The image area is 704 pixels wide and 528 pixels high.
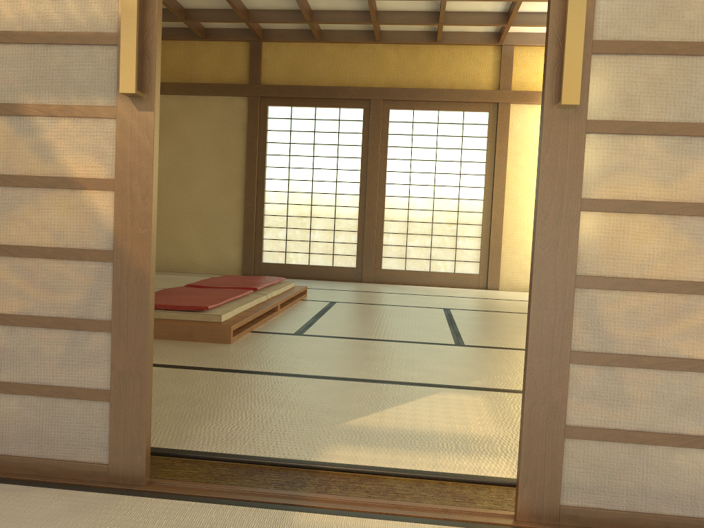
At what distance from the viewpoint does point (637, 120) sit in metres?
1.40

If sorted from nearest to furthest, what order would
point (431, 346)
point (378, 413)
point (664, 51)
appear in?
point (664, 51)
point (378, 413)
point (431, 346)

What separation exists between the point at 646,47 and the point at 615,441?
91 cm

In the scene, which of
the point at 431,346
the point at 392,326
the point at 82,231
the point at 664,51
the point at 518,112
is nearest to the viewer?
the point at 664,51

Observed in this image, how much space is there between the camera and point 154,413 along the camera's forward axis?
2147mm

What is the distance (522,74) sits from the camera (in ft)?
23.6

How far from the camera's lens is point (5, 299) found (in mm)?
1589

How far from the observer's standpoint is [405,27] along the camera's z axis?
280 inches

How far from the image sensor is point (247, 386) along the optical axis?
2.56m

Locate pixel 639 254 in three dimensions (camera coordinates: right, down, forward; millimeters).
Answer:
(669, -22, 1417)

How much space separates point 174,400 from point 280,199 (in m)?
5.46

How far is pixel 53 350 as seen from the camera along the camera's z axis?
1582 mm

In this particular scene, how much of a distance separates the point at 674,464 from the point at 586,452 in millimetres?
203

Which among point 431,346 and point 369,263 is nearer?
point 431,346

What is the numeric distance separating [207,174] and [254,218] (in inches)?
32.5

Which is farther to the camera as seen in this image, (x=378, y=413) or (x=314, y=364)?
(x=314, y=364)

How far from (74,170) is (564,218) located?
121cm

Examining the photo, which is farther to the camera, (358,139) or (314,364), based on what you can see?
(358,139)

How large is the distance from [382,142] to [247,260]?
2.22 metres

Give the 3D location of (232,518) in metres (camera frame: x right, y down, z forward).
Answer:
(-0.28, 0.59, 1.42)

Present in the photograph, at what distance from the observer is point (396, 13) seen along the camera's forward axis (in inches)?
260

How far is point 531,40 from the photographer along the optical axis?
7106mm

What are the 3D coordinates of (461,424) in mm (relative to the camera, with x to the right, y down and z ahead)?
(393, 575, 2185)
